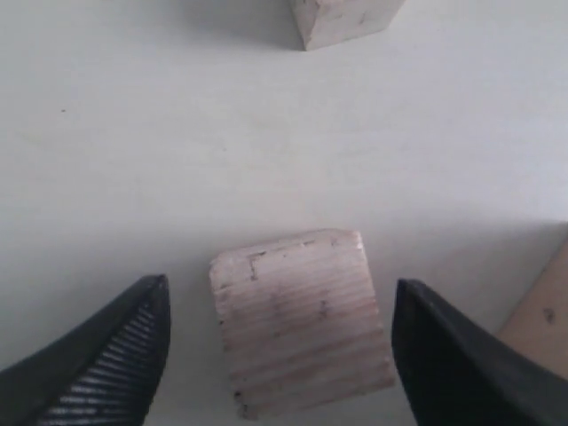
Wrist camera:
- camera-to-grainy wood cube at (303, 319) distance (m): 0.14
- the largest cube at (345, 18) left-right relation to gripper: right
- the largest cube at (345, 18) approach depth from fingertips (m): 0.08
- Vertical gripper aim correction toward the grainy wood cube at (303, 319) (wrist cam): down
